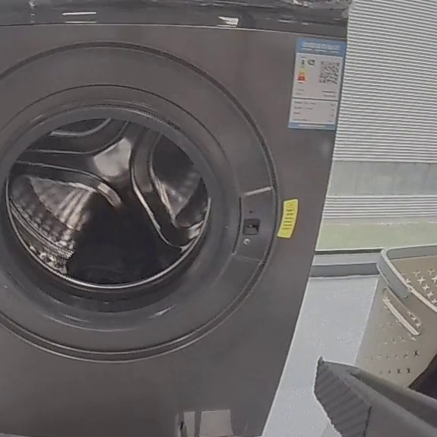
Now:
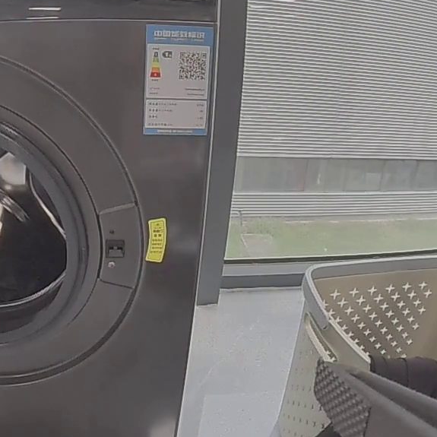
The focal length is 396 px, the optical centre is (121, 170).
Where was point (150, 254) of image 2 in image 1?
[281, 231]
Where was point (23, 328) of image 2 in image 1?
[156, 304]
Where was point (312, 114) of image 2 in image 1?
[362, 116]
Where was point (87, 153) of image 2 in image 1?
[238, 143]
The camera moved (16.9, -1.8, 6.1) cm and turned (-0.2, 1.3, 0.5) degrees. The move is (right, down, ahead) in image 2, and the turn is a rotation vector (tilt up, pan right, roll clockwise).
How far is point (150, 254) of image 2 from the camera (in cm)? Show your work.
Match in image 1: (281, 231)
Lens distortion: too large to triangulate
Depth ≈ 44.8 cm
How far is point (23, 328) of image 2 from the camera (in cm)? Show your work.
Match in image 1: (156, 304)
Lens distortion: too large to triangulate
Depth ≈ 49.1 cm
